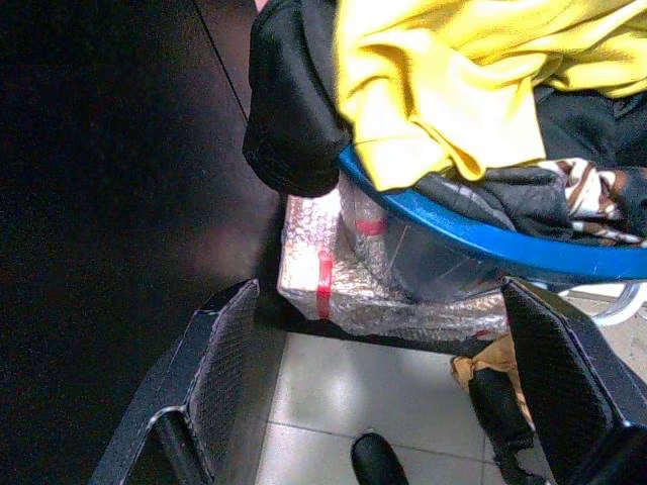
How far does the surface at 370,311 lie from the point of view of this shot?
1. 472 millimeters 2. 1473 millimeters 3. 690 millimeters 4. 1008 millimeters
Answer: 1.
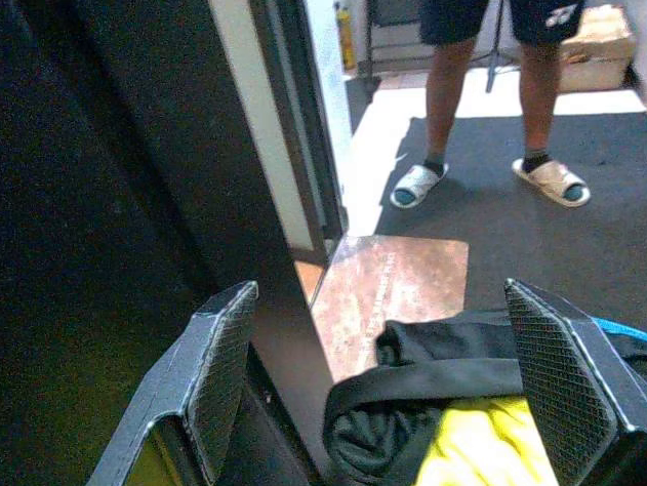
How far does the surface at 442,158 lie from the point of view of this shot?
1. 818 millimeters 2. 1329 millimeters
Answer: 2.
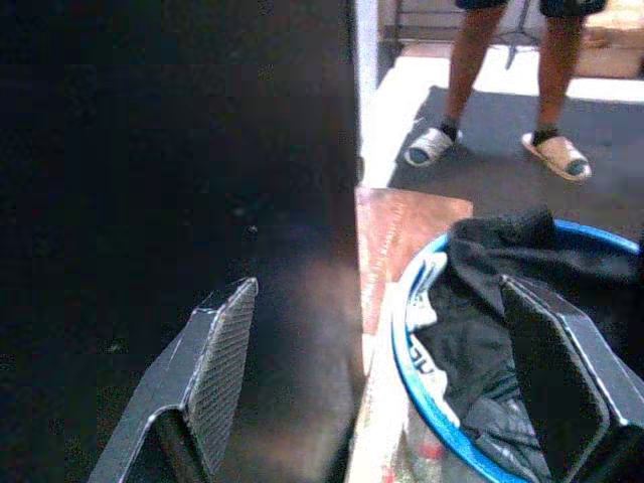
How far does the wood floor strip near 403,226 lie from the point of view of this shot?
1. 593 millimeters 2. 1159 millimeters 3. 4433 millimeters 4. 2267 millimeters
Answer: 2.
